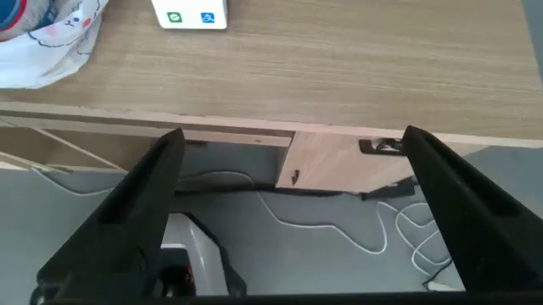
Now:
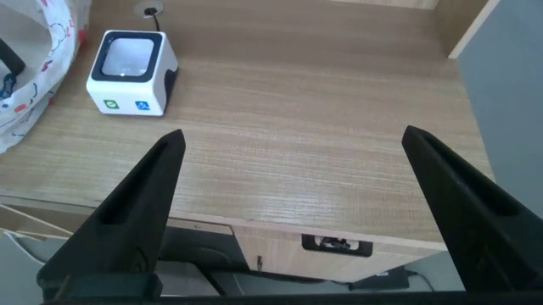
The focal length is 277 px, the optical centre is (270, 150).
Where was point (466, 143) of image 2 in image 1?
[517, 49]
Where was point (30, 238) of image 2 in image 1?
[58, 172]
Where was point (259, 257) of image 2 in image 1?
[296, 171]
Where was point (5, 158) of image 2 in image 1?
[77, 77]
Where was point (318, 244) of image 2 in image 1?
[375, 148]
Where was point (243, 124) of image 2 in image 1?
[307, 36]
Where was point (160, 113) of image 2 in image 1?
[224, 26]
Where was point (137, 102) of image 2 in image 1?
[202, 14]
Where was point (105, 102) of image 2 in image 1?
[168, 14]
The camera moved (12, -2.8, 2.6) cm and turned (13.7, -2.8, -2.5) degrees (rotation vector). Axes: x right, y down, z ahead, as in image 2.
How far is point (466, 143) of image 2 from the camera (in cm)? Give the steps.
Match in image 1: (517, 49)
Lens distortion: small
With the camera's turn undone = (517, 49) rotated by (-13.7, 2.8, 2.5) degrees = (531, 127)
Disparity in x = 531 - 466 = 65 px
Pixels from centre = 531 - 270 = 261 px
Depth = (focal length × move right - pixels from centre × move ahead) / disparity = (277 × 12 - 261 × 2.6) / 65 = (3324 - 678.6) / 65 = 2645.4 / 65 = 40.7 cm
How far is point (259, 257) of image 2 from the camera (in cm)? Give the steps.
Match in image 1: (296, 171)
Lens distortion: small
With the camera's turn undone = (296, 171) rotated by (-13.7, 2.8, 2.5) degrees = (309, 242)
Disparity in x = 309 - 259 = 50 px
Pixels from centre = 309 - 270 = 39 px
Depth = (focal length × move right - pixels from centre × move ahead) / disparity = (277 × 12 - 39 × 2.6) / 50 = (3324 - 101.4) / 50 = 3222.6 / 50 = 64.5 cm
